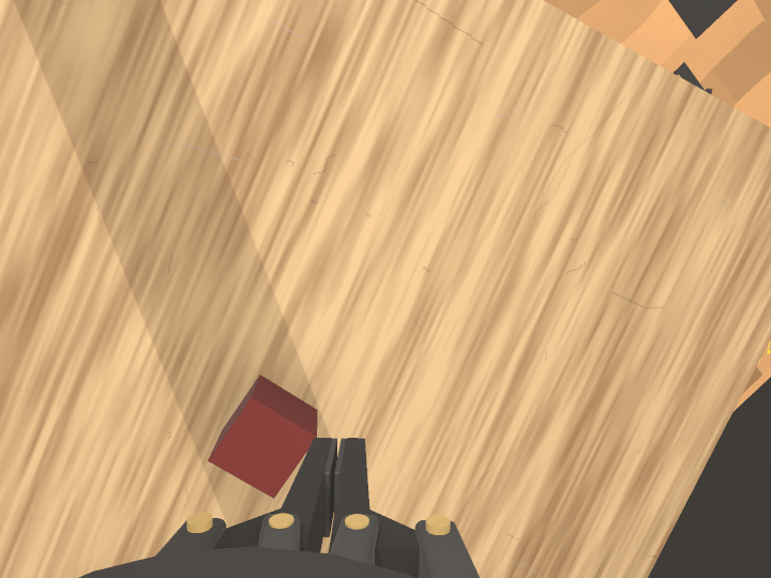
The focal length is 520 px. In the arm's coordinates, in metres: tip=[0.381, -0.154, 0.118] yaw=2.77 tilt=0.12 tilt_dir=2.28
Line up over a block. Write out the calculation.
Block: pixel (266, 437)
Going straight down, the gripper lands at: (333, 383)
Offset right in the image: about -0.025 m
Offset up in the image: about -0.010 m
Image right, in the arm's axes = (cos(yaw), sin(yaw)) = (cos(2.77), sin(2.77)) = (-0.932, 0.363)
Image up, in the arm's axes = (-sin(yaw), cos(yaw)) = (-0.363, -0.932)
Move = offset right * image right + offset up * image up = -0.025 * (-0.932, 0.363) + (-0.010) * (-0.363, -0.932) = (0.027, 0.000) m
Target = tip + move = (0.381, -0.154) + (0.027, 0.000) = (0.408, -0.154) m
Distance to move = sqrt(0.027^2 + 0.000^2) = 0.027 m
Already lined up (within 0.02 m)? 0.027 >= 0.02, so no
